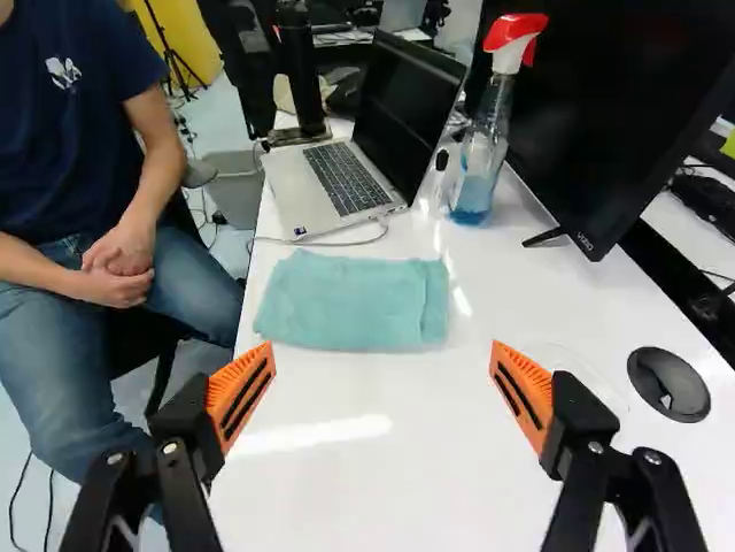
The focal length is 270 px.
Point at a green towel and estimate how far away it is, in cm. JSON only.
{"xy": [353, 303], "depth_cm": 35.6}
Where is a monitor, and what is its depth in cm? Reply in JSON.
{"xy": [619, 102], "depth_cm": 30.1}
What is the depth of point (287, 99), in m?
0.81
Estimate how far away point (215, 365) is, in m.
1.11
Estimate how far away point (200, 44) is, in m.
3.17
